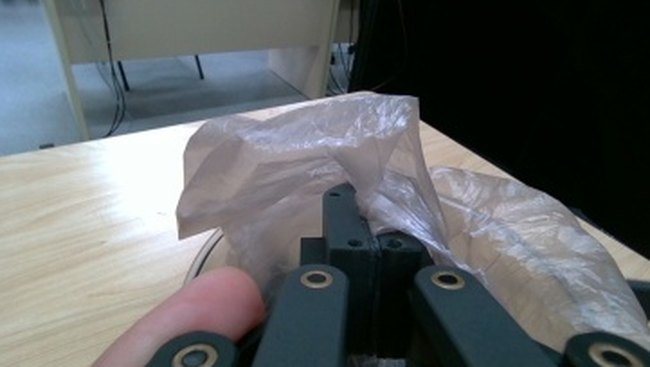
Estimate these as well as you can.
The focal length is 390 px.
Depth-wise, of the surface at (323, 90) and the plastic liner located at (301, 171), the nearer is the plastic liner located at (301, 171).
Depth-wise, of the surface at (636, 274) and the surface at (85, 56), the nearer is the surface at (636, 274).
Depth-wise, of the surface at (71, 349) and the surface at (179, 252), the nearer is the surface at (71, 349).
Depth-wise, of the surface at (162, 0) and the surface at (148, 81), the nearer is the surface at (162, 0).
